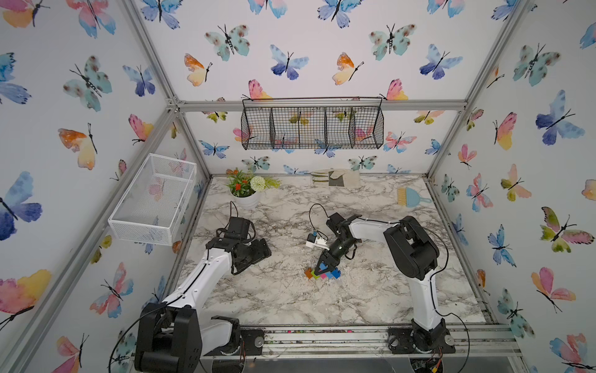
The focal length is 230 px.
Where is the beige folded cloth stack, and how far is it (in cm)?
(349, 178), 122.6 cm
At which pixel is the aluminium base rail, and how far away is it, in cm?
(330, 343), 76.4 cm
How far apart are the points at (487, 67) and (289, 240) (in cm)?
97.6
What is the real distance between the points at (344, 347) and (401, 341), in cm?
18.3
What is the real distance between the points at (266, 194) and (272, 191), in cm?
3.8
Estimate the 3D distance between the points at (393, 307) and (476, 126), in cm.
78.8
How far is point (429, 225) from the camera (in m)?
1.044
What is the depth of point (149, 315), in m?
0.400
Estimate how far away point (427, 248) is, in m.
0.567
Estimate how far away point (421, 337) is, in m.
0.655
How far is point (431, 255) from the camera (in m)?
0.569
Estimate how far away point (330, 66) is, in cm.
86.6
